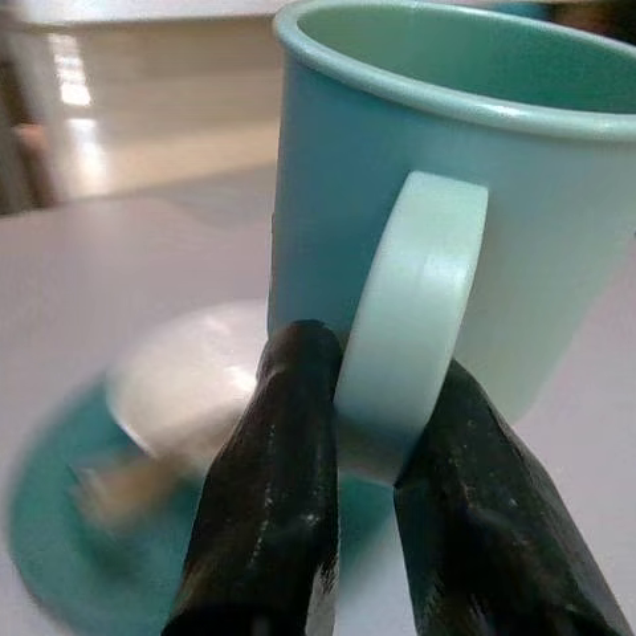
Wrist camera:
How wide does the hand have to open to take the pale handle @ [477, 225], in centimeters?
1.3 centimeters
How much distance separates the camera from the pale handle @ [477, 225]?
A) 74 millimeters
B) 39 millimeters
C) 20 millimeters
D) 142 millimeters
A)
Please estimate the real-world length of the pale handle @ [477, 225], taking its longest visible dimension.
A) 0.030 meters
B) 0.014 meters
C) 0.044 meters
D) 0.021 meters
C)
